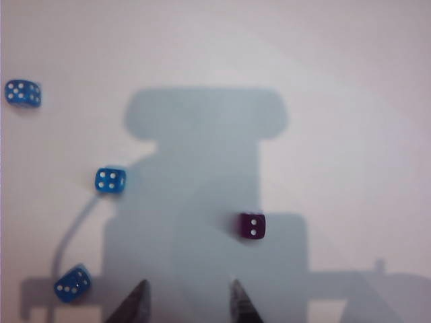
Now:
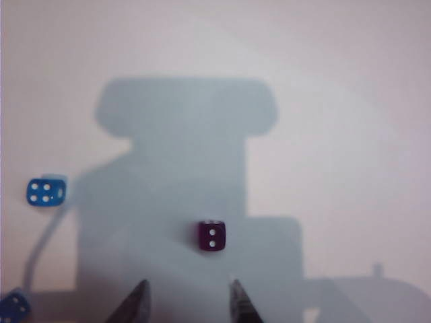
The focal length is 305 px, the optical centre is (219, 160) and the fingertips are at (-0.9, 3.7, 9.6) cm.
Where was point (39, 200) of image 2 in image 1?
[105, 187]
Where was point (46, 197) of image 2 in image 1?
[111, 184]
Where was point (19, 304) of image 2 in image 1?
[83, 278]
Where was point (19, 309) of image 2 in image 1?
[83, 282]
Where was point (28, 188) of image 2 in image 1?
[97, 175]
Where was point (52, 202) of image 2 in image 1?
[116, 189]
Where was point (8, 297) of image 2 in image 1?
[73, 271]
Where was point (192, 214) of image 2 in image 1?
[229, 207]
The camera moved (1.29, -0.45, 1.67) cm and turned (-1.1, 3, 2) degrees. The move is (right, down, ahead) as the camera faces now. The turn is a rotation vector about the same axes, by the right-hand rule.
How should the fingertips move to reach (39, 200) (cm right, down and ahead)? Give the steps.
Same point in image 1: (105, 187)
Lens distortion: small
Without the rotation = (105, 187) rotated by (1.1, -3, -2) degrees = (88, 186)
Parallax in x = 88 - 39 = 49 px
Pixels from centre = 88 - 219 = -131 px
Depth = (focal length * move right - pixels from centre * move ahead) / parallax = (305 * 1.29 - (-131) * 1.67) / 49 = (393.45 - (-218.77)) / 49 = 612.22 / 49 = 12.5 cm
Right of the camera = (x - centre x) * depth / focal length = (39 - 219) * 12.5 / 305 = -7.4 cm
Down from the camera = (y - centre y) * depth / focal length = (200 - 160) * 12.5 / 305 = 1.6 cm
From the fingertips = (right, down, depth) - fingertips = (-7.4, 1.6, 12.5) - (-0.9, 3.7, 9.6) = (-6.5, -2.1, 2.9) cm
Between the fingers? no
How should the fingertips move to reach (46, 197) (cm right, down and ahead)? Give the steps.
Same point in image 1: (111, 184)
Lens distortion: small
Without the rotation = (111, 184) rotated by (1.1, -3, -2) degrees = (94, 183)
Parallax in x = 94 - 46 = 48 px
Pixels from centre = 94 - 219 = -125 px
Depth = (focal length * move right - pixels from centre * move ahead) / parallax = (305 * 1.29 - (-125) * 1.67) / 48 = (393.45 - (-208.75)) / 48 = 602.2 / 48 = 12.5 cm
Right of the camera = (x - centre x) * depth / focal length = (46 - 219) * 12.5 / 305 = -7.1 cm
Down from the camera = (y - centre y) * depth / focal length = (197 - 160) * 12.5 / 305 = 1.5 cm
From the fingertips = (right, down, depth) - fingertips = (-7.1, 1.5, 12.5) - (-0.9, 3.7, 9.6) = (-6.2, -2.2, 2.9) cm
Between the fingers? no
